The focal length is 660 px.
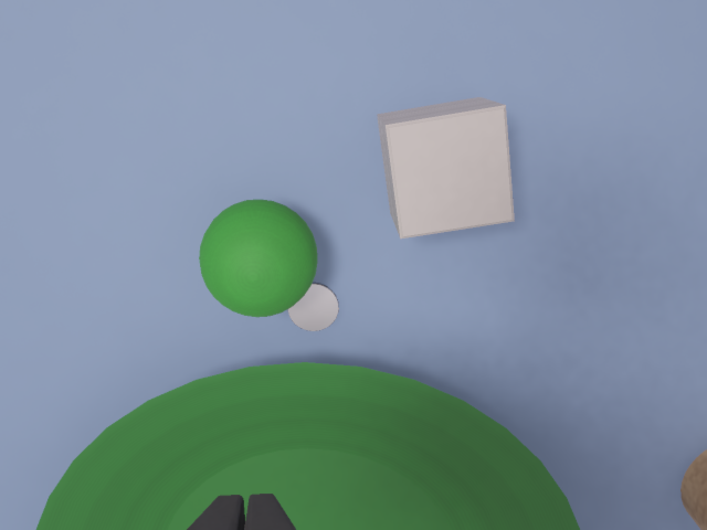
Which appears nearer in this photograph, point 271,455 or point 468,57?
point 468,57

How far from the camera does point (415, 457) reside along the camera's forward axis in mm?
262

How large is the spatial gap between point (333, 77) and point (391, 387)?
0.360 feet

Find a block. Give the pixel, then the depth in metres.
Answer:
(446,166), 0.198 metres

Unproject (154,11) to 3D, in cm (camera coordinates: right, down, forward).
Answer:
(-6.6, -8.4, 21.4)

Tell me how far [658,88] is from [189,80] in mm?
159

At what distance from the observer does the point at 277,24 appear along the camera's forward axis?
0.217 m

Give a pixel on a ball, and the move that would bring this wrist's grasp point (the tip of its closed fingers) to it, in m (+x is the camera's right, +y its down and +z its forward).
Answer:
[257, 257], offset (-0.014, -0.039, 0.105)

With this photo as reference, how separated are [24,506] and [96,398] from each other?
63mm

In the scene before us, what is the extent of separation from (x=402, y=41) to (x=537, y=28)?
0.044 metres

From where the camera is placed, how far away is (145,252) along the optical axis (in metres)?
0.239

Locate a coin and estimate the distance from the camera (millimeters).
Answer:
(315,308), 247 millimeters

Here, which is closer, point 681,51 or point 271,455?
point 681,51

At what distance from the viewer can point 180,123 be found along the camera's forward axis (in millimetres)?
225

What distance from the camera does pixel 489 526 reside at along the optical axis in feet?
0.890

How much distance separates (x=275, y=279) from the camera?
20.4 cm

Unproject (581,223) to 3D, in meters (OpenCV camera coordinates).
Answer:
(0.082, -0.015, 0.243)

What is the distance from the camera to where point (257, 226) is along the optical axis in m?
0.204

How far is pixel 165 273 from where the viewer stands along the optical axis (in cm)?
24.2
